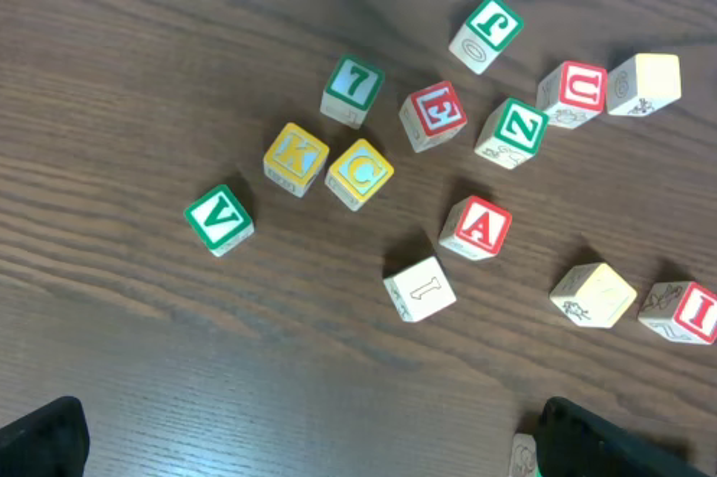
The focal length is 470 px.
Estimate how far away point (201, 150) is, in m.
0.309
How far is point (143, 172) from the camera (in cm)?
30.5
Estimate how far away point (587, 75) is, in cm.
30.0
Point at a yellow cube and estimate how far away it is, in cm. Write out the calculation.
Position in the image: (359, 172)
Edges: (337, 195), (379, 153)
Apparent size = √((379 - 337)² + (195 - 153)²) = 59 px
Physical size ≈ 3.6 cm
Depth = focal length × physical size / apparent size = 470 × 3.6 / 59 = 28.7 cm
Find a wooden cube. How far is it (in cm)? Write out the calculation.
Position in the image: (595, 296)
Edges: (571, 321), (614, 271)
Apparent size = √((614 - 571)² + (321 - 271)²) = 66 px
Physical size ≈ 4.0 cm
Depth = focal length × physical size / apparent size = 470 × 4.0 / 66 = 28.5 cm
